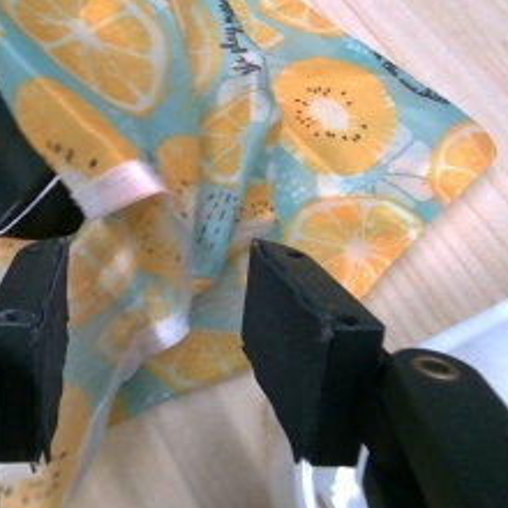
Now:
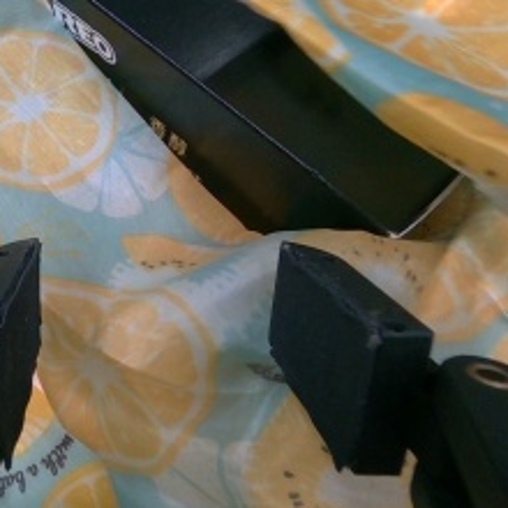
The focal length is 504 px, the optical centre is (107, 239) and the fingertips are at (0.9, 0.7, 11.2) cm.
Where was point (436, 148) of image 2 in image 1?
[54, 141]
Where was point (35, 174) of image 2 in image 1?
out of view
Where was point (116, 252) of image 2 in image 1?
out of view
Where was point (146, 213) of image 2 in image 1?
out of view
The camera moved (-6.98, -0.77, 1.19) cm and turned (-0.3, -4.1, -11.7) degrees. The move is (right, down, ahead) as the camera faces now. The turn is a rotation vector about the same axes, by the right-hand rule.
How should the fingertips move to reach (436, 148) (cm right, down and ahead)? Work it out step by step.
Same point in image 1: (54, 141)
Lens distortion: small
Without the rotation = (54, 141) rotated by (0.3, 4.1, 11.7) degrees = (111, 134)
Parallax in x = 111 - 436 = -325 px
Pixels from centre = 111 - 107 = 4 px
Depth = (focal length * move right - pixels from centre * move ahead) / parallax = (504 * (-6.98) - 4 * 1.19) / (-325) = (-3517.92 - 4.76) / (-325) = -3522.68 / (-325) = 10.8 cm
Right of the camera = (x - centre x) * depth / focal length = (436 - 107) * 10.8 / 504 = 7.1 cm
Down from the camera = (y - centre y) * depth / focal length = (148 - 239) * 10.8 / 504 = -2.0 cm
From the fingertips = (right, down, depth) - fingertips = (7.1, -2.0, 10.8) - (0.9, 0.7, 11.2) = (6.2, -2.7, -0.4) cm
Between the fingers? no
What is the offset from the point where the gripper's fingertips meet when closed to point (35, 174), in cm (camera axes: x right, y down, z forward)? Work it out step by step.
Same point in image 1: out of view, so can't triangulate
Estimated depth ≈ 12.7 cm
Right of the camera = (x - centre x) * depth / focal length = (35 - 107) * 12.7 / 504 = -1.8 cm
Down from the camera = (y - centre y) * depth / focal length = (174 - 239) * 12.7 / 504 = -1.6 cm
From the fingertips = (right, down, depth) - fingertips = (-1.8, -1.6, 12.7) - (0.9, 0.7, 11.2) = (-2.7, -2.3, 1.5) cm
Between the fingers? no
